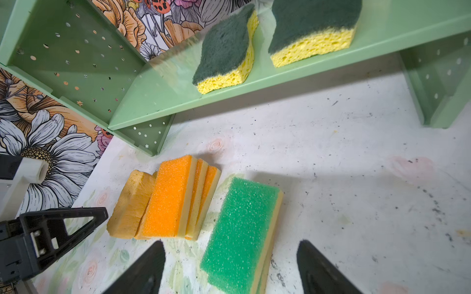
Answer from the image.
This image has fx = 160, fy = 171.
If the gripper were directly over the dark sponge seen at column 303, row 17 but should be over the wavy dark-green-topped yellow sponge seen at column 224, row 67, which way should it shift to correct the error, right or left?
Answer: left
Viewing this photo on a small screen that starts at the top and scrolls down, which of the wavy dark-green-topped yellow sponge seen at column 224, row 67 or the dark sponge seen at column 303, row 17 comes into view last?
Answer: the wavy dark-green-topped yellow sponge
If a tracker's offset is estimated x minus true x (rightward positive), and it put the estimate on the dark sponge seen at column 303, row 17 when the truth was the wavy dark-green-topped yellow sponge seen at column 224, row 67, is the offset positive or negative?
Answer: positive
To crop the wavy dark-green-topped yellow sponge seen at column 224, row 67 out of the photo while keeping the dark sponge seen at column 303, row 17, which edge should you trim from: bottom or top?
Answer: bottom
